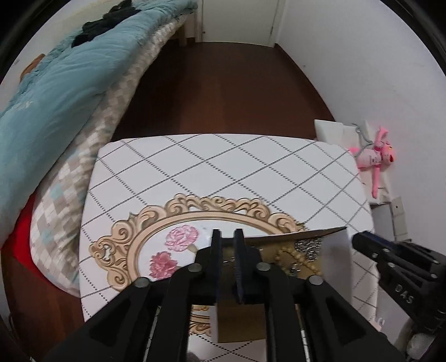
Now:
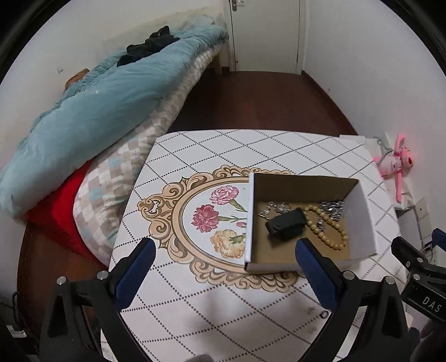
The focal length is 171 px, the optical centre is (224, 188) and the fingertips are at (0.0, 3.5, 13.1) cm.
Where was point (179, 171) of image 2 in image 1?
[126, 204]
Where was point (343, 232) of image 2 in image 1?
[319, 272]
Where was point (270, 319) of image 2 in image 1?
[243, 356]
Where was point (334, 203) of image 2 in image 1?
[312, 241]
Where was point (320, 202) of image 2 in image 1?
[296, 240]
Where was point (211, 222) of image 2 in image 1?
[170, 273]
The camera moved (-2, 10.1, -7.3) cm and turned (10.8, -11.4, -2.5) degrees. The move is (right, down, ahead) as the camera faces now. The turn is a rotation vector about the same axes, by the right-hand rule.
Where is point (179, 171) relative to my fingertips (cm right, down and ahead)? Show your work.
Same point in image 1: (126, 204)
Lens distortion: large, but it mostly cancels out here
Without the rotation = (126, 204) rotated by (-10.8, 11.4, 2.5) degrees = (164, 231)
Shift in y = 231 − 171 = 60 px
Pixels from centre = 231 − 188 = 43 px
Depth = (focal length × move down − pixels from centre × move ahead) / shift = (171 × 10.1 − 43 × (-7.3)) / 60 = (1727.1 − (-313.9)) / 60 = 2041 / 60 = 34.0 cm
Right of the camera = (x − centre x) × depth / focal length = (179 − 224) × 34.0 / 171 = -8.9 cm
Down from the camera = (y − centre y) × depth / focal length = (171 − 188) × 34.0 / 171 = -3.4 cm
From the fingertips = (right, down, depth) − fingertips = (-8.9, -3.4, 34.0) − (0.0, 3.5, 13.1) = (-8.9, -6.9, 20.9) cm
If I closed now, would that point be between the fingertips? no
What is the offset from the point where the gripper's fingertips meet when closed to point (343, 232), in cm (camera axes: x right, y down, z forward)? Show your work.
Same point in image 1: (319, 272)
Lens distortion: too large to triangulate
Depth ≈ 22.5 cm
Right of the camera ≈ 19.7 cm
Down from the camera ≈ 7.1 cm
From the fingertips = (right, down, depth) − fingertips = (19.7, 7.1, 22.5) − (0.0, 3.5, 13.1) = (19.7, 3.6, 9.4) cm
If I closed now, would that point be between the fingertips? no
